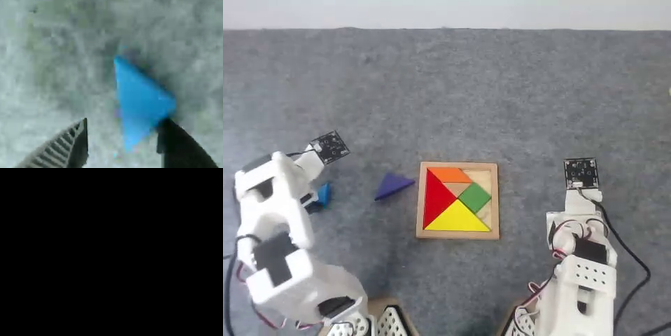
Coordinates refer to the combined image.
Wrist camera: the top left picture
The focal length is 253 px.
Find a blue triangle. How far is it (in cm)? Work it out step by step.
Position in the image: (141, 102)
Edge pixels: (119, 103), (174, 96)
Span in the image = √((174 − 119)² + (103 − 96)²) = 55 px
True span ≈ 2.3 cm
Depth = focal length × true span / span in the image = 253 × 2.3 / 55 = 10.6 cm
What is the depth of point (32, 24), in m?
0.109
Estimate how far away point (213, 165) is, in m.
0.085
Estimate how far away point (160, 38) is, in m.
0.100
